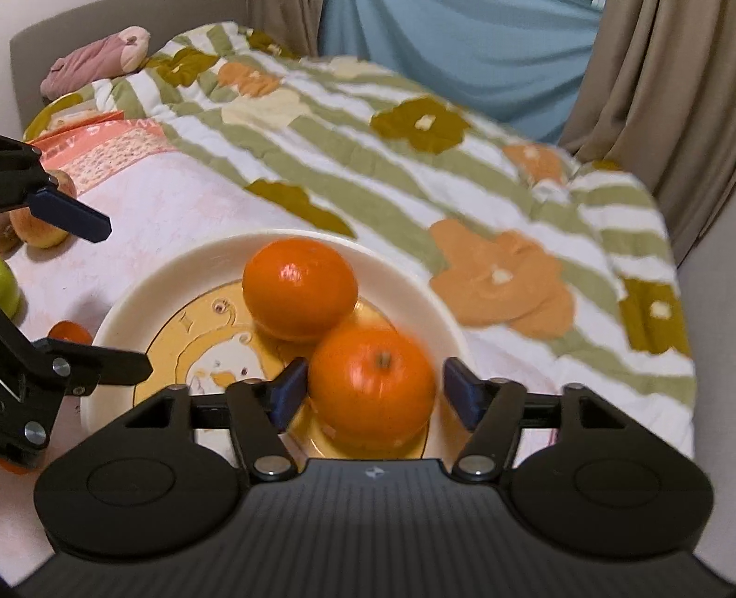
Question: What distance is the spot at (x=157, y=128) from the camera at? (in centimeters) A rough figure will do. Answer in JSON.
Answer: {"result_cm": 40}

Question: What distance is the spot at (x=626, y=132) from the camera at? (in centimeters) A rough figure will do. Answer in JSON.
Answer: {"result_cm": 68}

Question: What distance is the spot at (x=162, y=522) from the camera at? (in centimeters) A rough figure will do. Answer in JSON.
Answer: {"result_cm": 4}

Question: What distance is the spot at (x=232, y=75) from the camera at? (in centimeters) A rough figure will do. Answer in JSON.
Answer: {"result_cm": 85}

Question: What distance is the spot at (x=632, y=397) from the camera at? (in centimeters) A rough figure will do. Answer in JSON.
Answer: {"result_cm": 38}

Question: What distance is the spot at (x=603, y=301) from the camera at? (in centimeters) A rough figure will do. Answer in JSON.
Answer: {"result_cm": 50}

